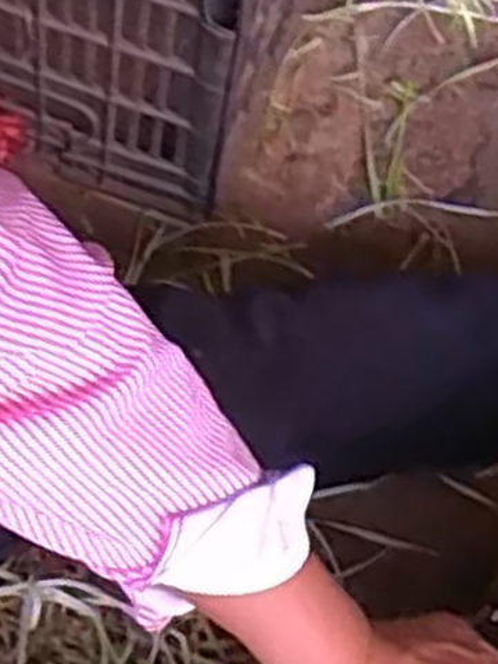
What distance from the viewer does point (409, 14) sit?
3.607 ft

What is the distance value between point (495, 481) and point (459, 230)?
237mm

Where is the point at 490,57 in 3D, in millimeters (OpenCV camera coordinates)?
(249, -283, 1067)

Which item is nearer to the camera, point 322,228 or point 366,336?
point 366,336

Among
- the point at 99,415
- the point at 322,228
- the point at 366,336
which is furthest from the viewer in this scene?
the point at 322,228

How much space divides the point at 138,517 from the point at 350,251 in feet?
1.719

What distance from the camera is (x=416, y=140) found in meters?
0.995

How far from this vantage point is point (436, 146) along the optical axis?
99.2 centimetres

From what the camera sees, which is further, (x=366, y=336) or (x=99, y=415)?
(x=366, y=336)

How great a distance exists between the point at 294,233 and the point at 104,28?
0.246 meters

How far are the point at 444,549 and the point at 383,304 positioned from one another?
7.08 inches

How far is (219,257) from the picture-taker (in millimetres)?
891

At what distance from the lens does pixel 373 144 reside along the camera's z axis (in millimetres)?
996

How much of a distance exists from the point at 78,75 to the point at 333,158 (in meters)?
0.259

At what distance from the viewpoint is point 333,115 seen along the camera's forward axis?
3.315 feet

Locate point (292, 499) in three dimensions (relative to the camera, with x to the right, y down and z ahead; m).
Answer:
(0.019, 0.070, 0.466)

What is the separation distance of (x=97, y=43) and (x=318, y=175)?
0.824 ft

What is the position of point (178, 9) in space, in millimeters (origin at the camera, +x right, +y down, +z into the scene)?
(-51, -232, 750)

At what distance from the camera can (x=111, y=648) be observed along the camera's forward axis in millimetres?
694

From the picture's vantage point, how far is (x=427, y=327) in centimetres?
74.4

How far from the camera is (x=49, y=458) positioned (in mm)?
414

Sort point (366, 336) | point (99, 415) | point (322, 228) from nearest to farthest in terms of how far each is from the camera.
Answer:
point (99, 415) < point (366, 336) < point (322, 228)
